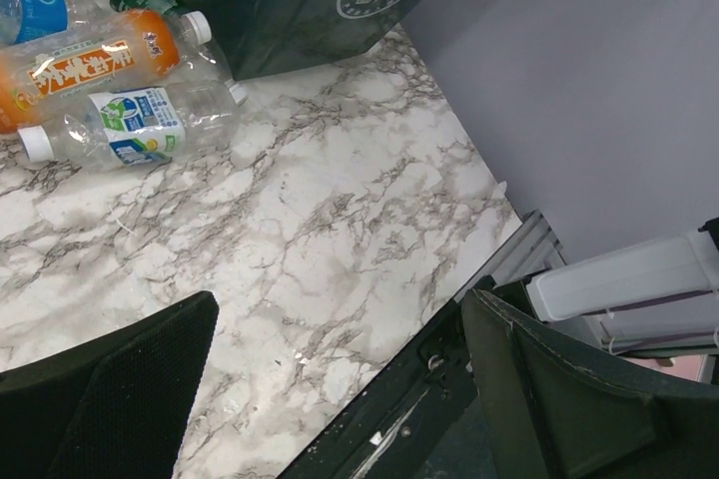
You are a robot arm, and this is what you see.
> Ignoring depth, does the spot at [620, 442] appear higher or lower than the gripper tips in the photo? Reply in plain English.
The spot at [620, 442] is lower in the photo.
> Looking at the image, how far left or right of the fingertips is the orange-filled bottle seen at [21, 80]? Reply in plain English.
The left/right gap between the gripper fingers and the orange-filled bottle seen at [21, 80] measures 27.7 cm left.
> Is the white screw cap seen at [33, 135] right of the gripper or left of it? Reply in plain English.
For alignment with the white screw cap seen at [33, 135], the direction of travel is left.
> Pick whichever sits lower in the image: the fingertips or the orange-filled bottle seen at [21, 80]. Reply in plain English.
The fingertips are lower in the image.
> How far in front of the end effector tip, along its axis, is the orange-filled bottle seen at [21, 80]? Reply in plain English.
Measured along the approach axis, the fingertips are short of the orange-filled bottle seen at [21, 80] by 26.0 cm.
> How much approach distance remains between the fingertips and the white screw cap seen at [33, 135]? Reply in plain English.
Projected onto the approach axis, the distance from the fingertips to the white screw cap seen at [33, 135] comes to 23.4 cm.
